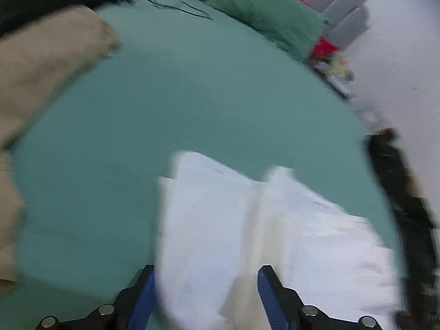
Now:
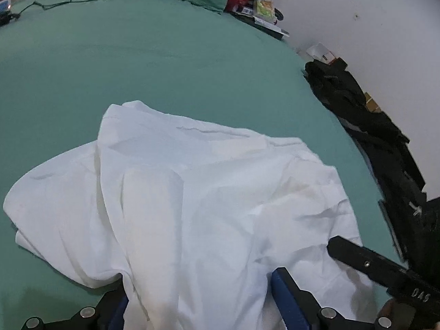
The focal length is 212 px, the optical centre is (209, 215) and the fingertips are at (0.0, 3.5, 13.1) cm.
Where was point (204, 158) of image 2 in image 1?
[314, 225]
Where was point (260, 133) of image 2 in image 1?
[344, 208]
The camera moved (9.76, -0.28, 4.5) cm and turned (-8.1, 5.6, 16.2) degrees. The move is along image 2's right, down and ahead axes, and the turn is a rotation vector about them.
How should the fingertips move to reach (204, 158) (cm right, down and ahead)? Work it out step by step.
Match in image 1: (314, 225)
Lens distortion: too large to triangulate
Depth ~ 14.3 cm
Right of the camera = (x - centre x) * depth / focal length = (204 - 209) * 14.3 / 212 = -0.3 cm
Down from the camera = (y - centre y) * depth / focal length = (158 - 215) * 14.3 / 212 = -3.8 cm
Offset = (right, down, depth) - fingertips = (-0.3, -3.8, 14.3) - (0.0, 3.5, 13.1) = (-0.3, -7.3, 1.2) cm
Between the fingers? no
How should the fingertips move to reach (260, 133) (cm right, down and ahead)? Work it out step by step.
Match in image 1: (344, 208)
Lens distortion: too large to triangulate
Depth ~ 21.8 cm
Right of the camera ~ 5.7 cm
Down from the camera ~ -9.1 cm
Offset = (right, down, depth) - fingertips = (5.7, -9.1, 21.8) - (0.0, 3.5, 13.1) = (5.7, -12.6, 8.7) cm
Between the fingers? no
